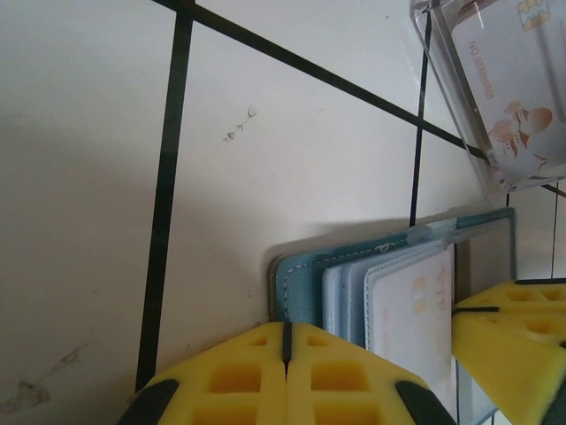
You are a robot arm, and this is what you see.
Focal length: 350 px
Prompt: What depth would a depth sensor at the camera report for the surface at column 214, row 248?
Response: ~8.4 cm

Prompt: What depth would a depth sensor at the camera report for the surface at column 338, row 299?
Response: ~9.7 cm

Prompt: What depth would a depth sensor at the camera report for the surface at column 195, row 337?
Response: ~8.1 cm

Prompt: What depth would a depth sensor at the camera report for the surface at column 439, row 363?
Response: ~12.7 cm

